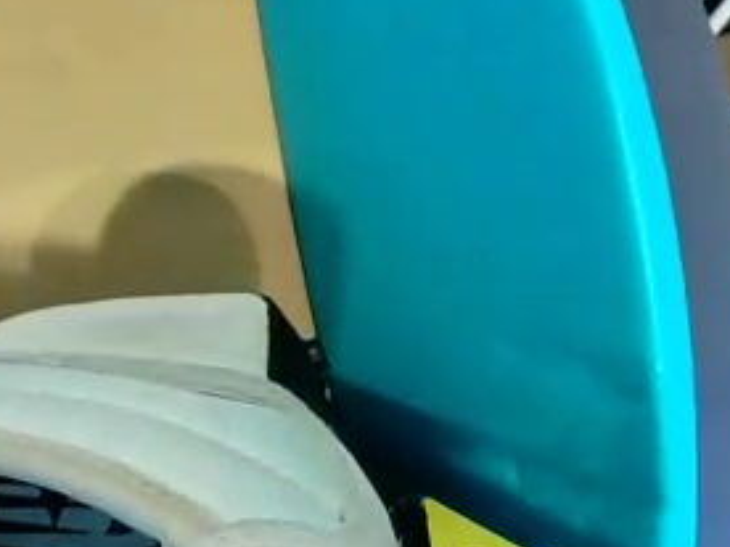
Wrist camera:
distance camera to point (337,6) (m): 0.13
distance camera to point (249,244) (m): 0.18
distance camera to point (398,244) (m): 0.13
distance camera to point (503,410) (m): 0.10
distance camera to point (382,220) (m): 0.13
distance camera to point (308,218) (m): 0.18
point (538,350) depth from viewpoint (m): 0.09
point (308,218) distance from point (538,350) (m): 0.10
